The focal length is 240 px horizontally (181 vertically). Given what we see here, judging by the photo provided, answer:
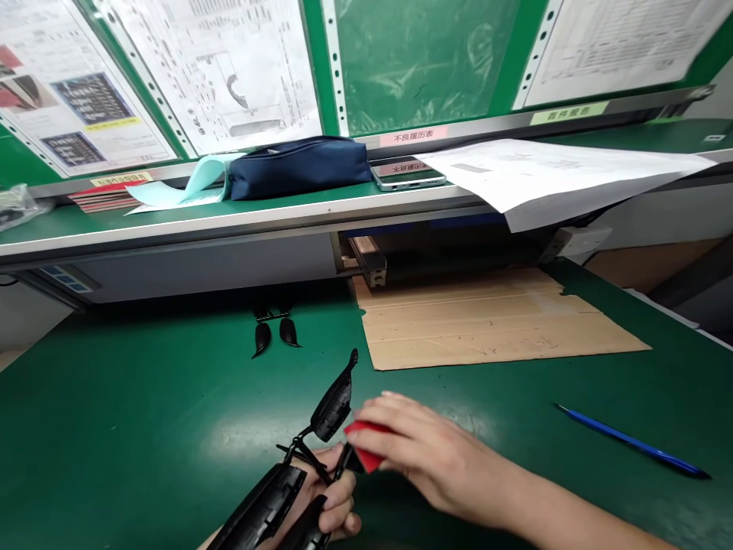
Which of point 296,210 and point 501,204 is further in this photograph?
point 296,210

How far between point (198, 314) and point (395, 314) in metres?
0.550

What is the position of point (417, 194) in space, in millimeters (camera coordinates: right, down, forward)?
(60, -129, 303)

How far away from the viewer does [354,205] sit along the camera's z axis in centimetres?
29.8

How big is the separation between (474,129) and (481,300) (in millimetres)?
456

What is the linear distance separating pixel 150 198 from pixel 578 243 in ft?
2.972

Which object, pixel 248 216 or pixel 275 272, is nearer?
pixel 248 216

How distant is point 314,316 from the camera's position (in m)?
0.604

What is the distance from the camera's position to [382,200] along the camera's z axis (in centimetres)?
30.1

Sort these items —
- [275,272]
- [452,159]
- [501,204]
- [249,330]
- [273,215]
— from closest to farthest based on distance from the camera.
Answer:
[501,204], [273,215], [452,159], [249,330], [275,272]

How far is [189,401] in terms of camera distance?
426 mm

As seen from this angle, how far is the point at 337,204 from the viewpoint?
0.294 meters

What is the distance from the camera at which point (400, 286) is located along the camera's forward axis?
68.3 centimetres

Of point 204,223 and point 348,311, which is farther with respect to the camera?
point 348,311

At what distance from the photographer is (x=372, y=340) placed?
0.538 metres

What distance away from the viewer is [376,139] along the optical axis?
1.309 feet

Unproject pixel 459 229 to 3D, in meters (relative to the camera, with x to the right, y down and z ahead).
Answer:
(0.244, -0.164, 0.698)

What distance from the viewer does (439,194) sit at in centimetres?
30.5

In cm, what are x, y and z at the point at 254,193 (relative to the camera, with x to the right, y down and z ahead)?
(-15.1, -14.6, 30.1)

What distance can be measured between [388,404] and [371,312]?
34.5 centimetres

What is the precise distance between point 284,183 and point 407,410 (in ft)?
1.216

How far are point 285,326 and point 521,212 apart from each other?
1.739ft

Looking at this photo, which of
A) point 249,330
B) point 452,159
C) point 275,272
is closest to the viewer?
point 452,159
